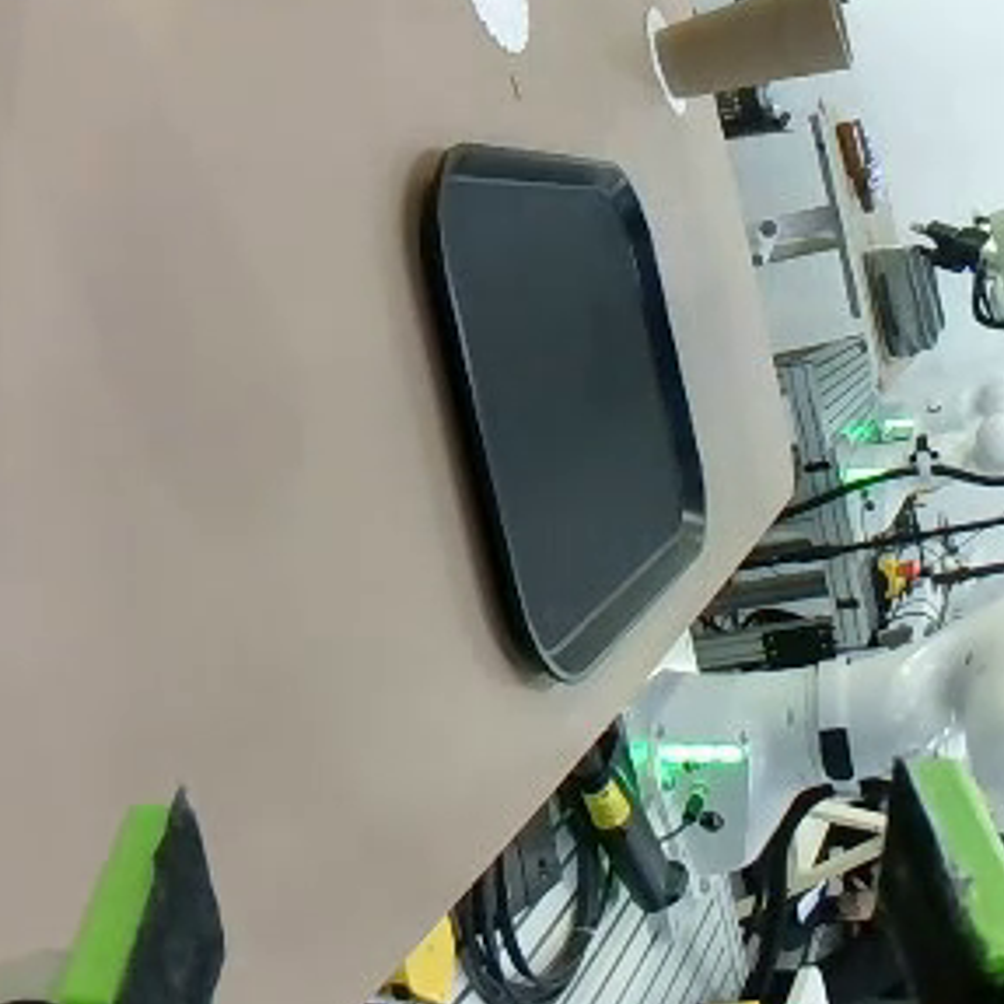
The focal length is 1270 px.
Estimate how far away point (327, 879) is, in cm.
39.8
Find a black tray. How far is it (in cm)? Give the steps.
Location: (540, 250)
Edges: (516, 152), (622, 630)
Apparent size = √((622 − 516)² + (630 − 152)²) = 490 px
Actual size ≈ 26.6 cm
Depth = focal length × actual size ÷ apparent size = 1270 × 26.6 ÷ 490 = 68.9 cm
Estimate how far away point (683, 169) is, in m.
1.107
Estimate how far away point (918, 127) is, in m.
2.930
